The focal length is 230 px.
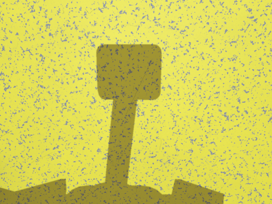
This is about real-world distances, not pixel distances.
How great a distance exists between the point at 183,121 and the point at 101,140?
55 millimetres

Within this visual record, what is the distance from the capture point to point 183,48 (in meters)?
0.138

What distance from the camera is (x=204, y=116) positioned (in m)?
0.148

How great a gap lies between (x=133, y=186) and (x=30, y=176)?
0.233 ft

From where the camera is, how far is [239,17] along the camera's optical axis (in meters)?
0.134

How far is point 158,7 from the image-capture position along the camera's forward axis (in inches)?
5.21

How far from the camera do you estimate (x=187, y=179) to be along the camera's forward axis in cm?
15.9

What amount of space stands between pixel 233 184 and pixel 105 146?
0.299 feet

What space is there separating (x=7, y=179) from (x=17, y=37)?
97mm

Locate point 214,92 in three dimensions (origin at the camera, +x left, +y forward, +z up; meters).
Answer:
(-0.049, 0.144, 0.006)

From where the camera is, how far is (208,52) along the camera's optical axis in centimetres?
13.9

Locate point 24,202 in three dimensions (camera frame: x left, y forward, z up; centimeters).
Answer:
(7.9, 16.4, -7.1)

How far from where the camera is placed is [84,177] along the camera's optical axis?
15.9 cm

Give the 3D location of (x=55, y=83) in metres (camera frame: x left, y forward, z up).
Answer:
(0.050, 0.143, 0.012)

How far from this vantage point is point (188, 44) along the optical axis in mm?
137

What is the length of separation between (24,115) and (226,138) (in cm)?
13.1

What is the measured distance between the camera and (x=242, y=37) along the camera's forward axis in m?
0.136
